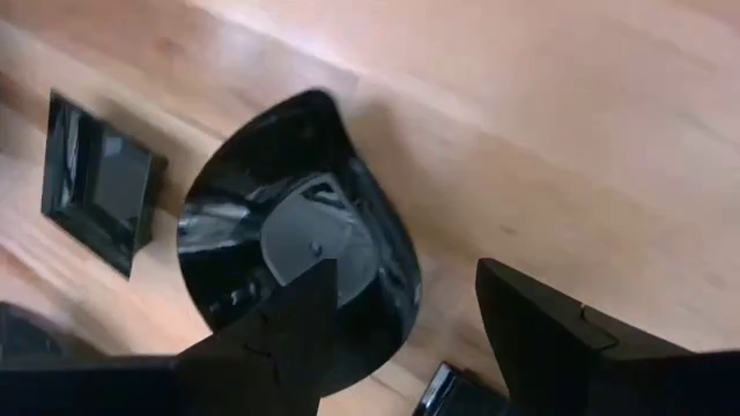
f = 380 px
> need to line the fingers up with the small black plate at (104, 171), which way, left or right?
left
> According to the camera on the gripper, do we move up or down to point at the small black plate at (104, 171)?
up
